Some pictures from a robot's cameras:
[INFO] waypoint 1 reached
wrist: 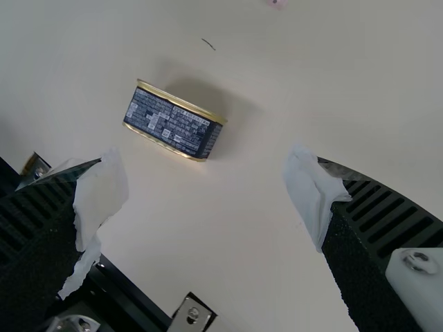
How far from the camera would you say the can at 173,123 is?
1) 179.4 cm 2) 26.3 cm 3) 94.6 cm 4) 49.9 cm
2)
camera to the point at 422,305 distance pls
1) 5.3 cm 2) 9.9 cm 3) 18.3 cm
1)
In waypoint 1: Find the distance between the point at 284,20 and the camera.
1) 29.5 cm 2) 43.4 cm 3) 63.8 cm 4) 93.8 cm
1)
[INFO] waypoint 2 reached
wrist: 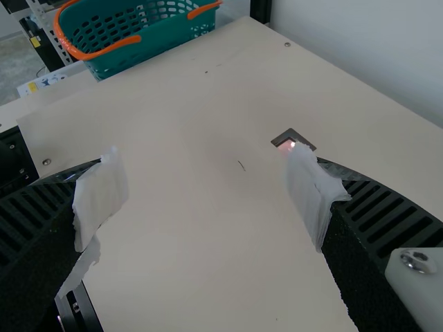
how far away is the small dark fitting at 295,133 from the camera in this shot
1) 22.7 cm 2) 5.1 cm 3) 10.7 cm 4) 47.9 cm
4)
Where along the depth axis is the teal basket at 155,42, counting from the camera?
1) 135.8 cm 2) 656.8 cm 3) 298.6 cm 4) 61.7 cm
4)
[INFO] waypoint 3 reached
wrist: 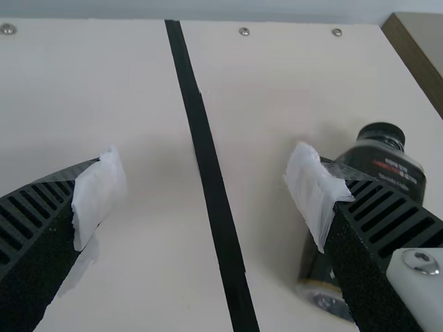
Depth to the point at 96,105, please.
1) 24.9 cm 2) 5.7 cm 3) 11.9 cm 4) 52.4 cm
1)
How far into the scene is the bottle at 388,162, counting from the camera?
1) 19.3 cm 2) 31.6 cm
1)
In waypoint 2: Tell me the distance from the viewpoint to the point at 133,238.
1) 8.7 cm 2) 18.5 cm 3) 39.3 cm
3)
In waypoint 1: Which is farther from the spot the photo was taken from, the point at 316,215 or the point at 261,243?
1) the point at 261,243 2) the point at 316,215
1)
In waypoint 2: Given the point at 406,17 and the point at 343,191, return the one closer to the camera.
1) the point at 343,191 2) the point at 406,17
1)
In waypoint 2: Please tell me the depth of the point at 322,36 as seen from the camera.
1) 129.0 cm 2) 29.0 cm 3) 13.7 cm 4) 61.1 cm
4)
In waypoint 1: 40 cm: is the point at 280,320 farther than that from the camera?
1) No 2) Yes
1)
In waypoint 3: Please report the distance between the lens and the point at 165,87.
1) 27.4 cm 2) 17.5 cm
1)
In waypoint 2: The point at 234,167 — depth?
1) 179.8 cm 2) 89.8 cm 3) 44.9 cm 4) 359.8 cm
3)
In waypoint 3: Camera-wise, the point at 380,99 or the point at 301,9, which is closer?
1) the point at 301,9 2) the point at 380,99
2)
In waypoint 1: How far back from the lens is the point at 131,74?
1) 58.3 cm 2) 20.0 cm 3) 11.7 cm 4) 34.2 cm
4)
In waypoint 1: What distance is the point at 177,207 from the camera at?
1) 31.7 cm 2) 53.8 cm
1)
